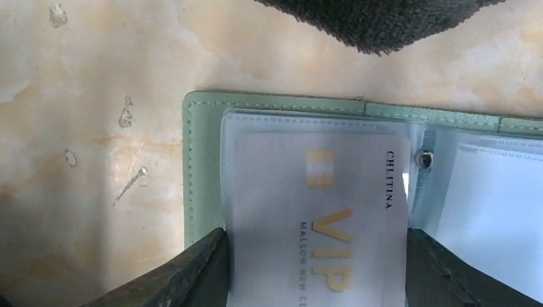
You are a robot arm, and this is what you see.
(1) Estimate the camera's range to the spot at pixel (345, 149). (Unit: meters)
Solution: Around 0.130 m.
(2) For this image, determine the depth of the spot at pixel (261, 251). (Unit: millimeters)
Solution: The camera is 136 mm from the spot at pixel (261, 251).
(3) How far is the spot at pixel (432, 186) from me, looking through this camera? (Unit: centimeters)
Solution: It's about 14.4 cm away.
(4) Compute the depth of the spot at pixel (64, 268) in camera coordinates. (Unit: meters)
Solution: It's 0.169 m away.
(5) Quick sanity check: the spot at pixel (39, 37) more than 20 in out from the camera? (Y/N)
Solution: N
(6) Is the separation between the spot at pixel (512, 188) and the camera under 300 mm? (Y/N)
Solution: Y
